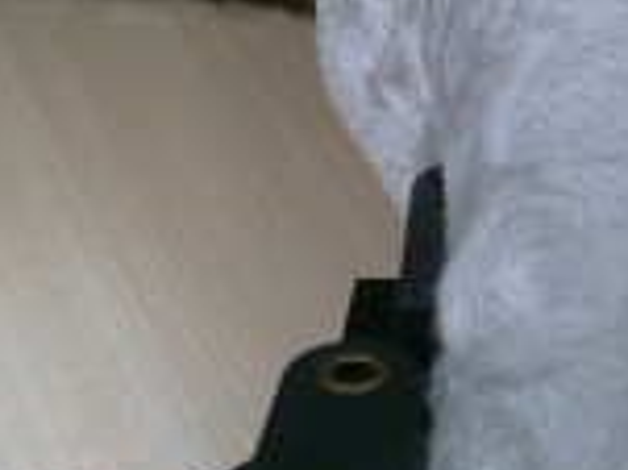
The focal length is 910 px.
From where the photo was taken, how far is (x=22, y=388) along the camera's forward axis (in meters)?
0.17

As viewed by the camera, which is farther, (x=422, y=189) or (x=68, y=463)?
(x=68, y=463)

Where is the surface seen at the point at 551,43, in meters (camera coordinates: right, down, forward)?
(0.020, -0.016, 0.074)

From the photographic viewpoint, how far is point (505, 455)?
63 millimetres

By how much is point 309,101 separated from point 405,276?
0.322 ft

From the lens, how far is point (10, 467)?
0.522 ft

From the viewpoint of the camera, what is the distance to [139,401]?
6.32 inches

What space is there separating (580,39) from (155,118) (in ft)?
0.41

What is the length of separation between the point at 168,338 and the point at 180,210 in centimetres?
2.5

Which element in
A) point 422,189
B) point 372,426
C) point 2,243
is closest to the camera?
point 372,426

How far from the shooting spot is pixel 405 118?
0.11 meters

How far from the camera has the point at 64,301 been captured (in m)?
0.17

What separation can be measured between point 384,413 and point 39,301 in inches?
4.43

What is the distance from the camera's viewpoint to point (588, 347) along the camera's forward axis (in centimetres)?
6.3

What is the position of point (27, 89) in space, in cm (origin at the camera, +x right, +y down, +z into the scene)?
(-5.7, -3.0, 19.4)

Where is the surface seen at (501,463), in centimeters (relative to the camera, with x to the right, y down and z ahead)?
(1.3, 1.6, 6.3)

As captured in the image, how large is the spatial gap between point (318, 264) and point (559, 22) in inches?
3.82

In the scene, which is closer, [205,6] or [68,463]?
[68,463]

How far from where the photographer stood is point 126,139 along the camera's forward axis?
18.5 cm

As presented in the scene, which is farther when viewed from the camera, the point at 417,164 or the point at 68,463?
the point at 68,463

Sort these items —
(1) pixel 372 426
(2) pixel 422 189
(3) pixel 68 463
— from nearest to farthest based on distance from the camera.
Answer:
(1) pixel 372 426, (2) pixel 422 189, (3) pixel 68 463

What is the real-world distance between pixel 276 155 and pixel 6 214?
0.05 metres

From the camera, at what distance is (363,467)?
0.219ft
